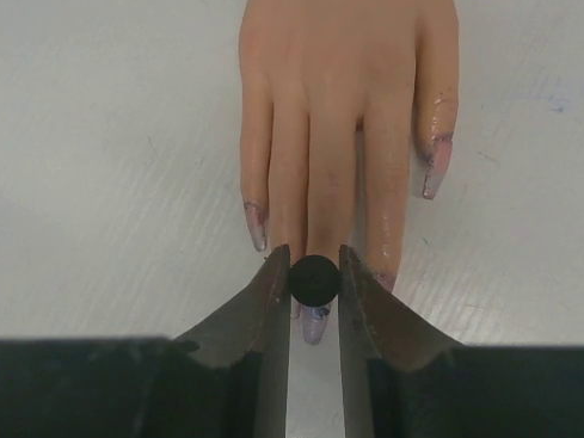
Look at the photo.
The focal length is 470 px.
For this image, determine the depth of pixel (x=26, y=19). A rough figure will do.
22 centimetres from the camera.
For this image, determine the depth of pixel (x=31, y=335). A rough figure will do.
20 centimetres from the camera.
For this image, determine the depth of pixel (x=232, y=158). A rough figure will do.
20 centimetres from the camera.
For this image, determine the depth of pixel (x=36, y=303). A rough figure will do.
20 centimetres from the camera.
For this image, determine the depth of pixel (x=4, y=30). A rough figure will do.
22 centimetres from the camera.
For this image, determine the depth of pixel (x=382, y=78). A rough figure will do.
17 centimetres from the camera.
